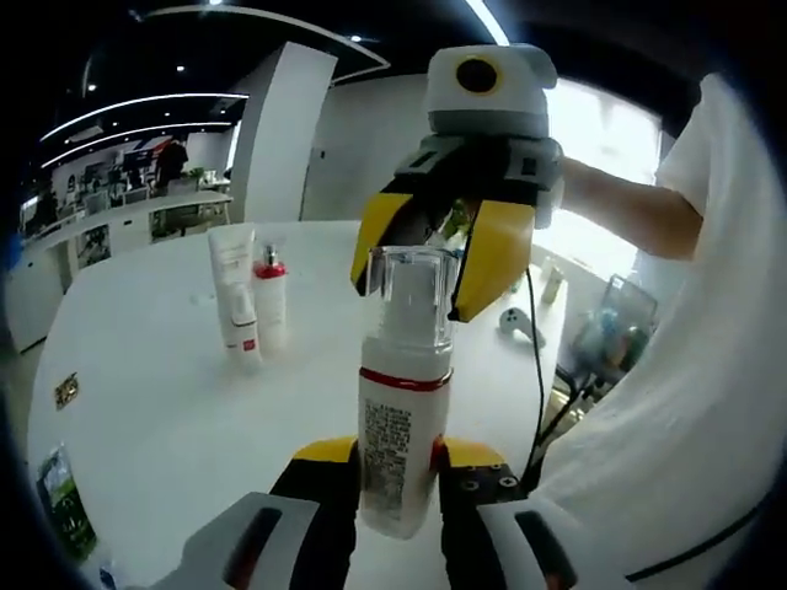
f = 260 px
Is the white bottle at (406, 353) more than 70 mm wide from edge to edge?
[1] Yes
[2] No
2
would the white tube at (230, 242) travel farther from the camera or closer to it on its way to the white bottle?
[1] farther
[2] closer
2
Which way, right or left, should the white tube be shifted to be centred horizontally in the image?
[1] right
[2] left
1
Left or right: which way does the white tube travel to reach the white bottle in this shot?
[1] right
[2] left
1
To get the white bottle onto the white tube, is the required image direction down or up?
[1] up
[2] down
1
